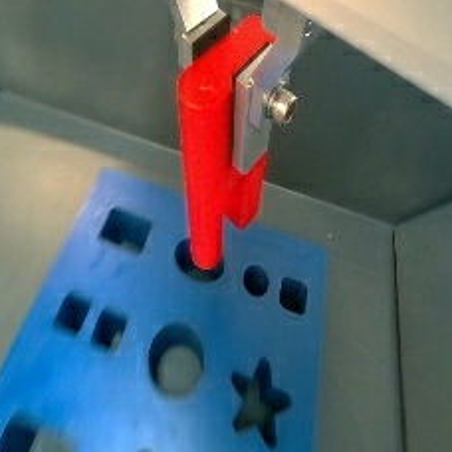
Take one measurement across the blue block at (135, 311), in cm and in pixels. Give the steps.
Real size ≈ 23.7 cm
Endpoints: (30, 311), (322, 311)
Size in pixels = 322 − 30 = 292 px
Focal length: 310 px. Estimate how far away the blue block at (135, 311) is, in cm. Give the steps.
Distance = focal length × real size ÷ size in pixels = 310 × 23.7 ÷ 292 = 25.2 cm
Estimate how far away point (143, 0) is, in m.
0.303
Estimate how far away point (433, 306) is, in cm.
28.4
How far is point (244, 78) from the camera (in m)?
0.112
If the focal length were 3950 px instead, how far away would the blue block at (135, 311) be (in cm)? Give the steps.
Distance = focal length × real size ÷ size in pixels = 3950 × 23.7 ÷ 292 = 320.6 cm
